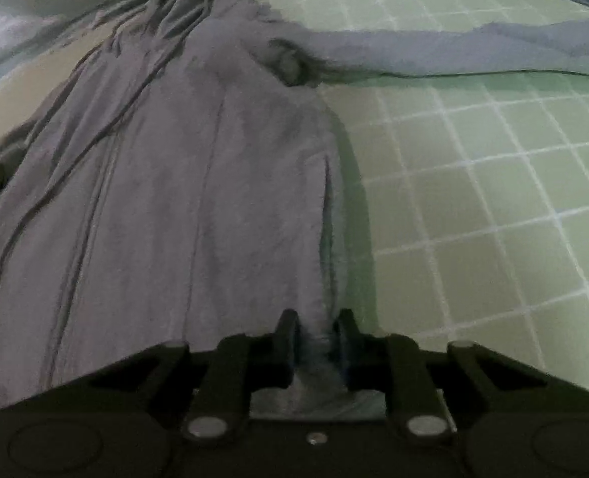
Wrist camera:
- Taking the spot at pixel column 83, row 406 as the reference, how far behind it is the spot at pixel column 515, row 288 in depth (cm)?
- 9.4 centimeters.
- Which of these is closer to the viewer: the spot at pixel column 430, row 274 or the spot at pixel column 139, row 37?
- The spot at pixel column 430, row 274.
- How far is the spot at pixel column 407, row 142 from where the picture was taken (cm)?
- 21.0 centimeters.
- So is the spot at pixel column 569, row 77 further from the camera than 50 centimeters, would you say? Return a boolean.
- False
